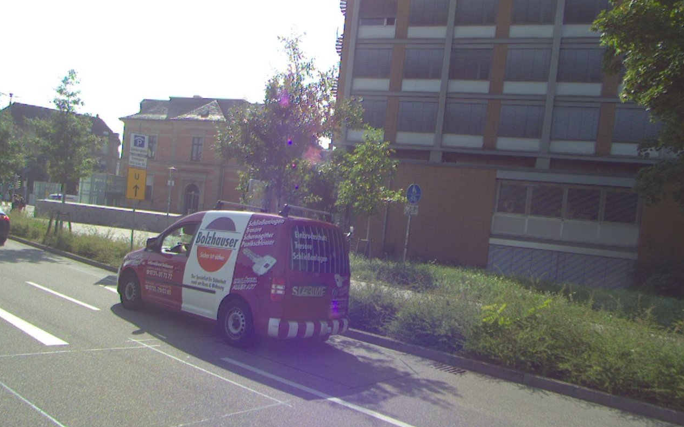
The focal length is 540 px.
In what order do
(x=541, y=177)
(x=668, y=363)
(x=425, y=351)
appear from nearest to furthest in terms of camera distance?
(x=668, y=363) < (x=425, y=351) < (x=541, y=177)

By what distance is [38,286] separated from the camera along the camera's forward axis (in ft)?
31.3

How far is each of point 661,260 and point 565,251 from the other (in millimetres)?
3513

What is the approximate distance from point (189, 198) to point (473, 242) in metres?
41.7

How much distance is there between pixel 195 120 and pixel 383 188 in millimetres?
37886

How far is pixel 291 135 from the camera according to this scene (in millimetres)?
10612

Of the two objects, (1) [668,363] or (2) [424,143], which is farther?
(2) [424,143]

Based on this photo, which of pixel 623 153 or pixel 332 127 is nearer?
pixel 332 127

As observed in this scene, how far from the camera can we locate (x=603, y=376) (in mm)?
6742

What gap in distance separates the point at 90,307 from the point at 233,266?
9.49ft

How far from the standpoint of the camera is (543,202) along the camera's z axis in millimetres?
24498

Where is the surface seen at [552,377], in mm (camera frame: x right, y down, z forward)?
(2768, 2098, 7233)

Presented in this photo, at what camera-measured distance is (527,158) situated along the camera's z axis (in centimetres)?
3698

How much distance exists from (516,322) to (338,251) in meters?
3.01

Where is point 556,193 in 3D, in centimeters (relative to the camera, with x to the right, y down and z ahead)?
(929, -80, 2431)

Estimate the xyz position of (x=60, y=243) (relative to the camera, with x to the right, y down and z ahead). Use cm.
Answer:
(-930, 93, 1701)

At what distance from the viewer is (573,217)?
2398 centimetres

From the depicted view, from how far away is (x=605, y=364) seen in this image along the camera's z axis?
6762mm

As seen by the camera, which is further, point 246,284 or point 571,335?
point 571,335

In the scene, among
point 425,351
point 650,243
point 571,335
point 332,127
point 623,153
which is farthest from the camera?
point 623,153

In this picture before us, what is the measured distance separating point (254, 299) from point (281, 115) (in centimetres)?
532

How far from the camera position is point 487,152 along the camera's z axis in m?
36.9

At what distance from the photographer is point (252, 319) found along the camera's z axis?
270 inches
